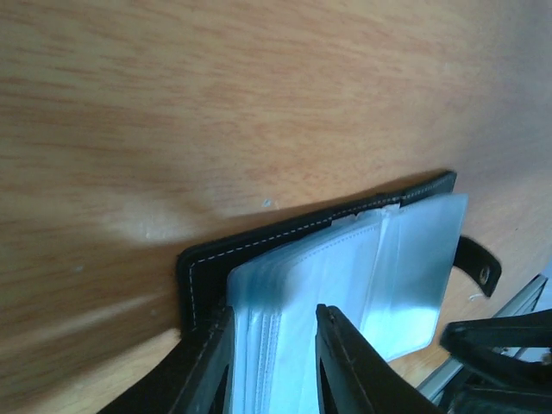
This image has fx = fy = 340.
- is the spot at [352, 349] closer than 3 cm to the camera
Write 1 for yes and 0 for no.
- 0
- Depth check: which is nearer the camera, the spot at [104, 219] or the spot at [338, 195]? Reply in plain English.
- The nearer one is the spot at [104, 219].
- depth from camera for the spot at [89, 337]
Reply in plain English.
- The camera is 8.1 cm from the spot at [89, 337].
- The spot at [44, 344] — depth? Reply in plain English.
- I'd estimate 7.4 cm.
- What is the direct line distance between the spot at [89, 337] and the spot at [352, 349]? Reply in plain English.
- That's roughly 6.2 cm.
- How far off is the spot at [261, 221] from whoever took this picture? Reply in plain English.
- I'd say 10.4 cm.
